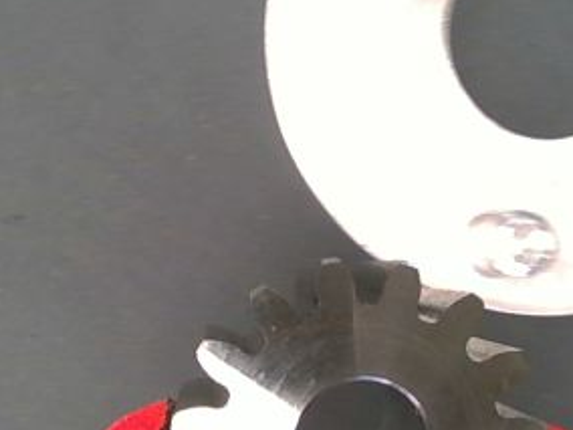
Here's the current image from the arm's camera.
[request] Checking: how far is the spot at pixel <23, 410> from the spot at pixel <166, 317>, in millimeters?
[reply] approx 42mm
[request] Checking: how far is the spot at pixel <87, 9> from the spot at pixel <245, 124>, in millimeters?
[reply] approx 48mm
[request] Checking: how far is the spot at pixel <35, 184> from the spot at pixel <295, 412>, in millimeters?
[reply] approx 129mm
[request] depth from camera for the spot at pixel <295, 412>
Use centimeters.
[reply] Estimated at 8.3cm.
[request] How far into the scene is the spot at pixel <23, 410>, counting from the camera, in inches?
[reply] I'd say 7.4in.
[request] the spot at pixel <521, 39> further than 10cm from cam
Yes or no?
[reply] yes
